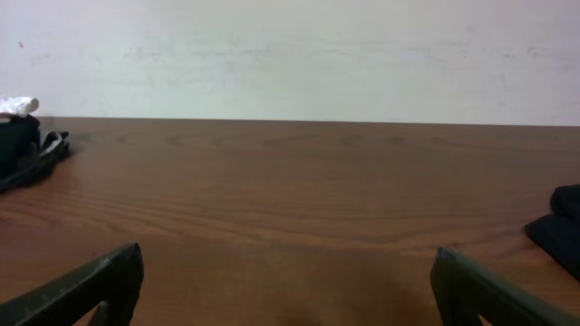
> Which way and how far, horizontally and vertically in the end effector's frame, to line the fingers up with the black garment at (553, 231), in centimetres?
Move 27.6 centimetres to the right and 12.1 centimetres down.
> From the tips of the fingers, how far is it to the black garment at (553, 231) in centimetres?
34.9 centimetres from the fingertips.
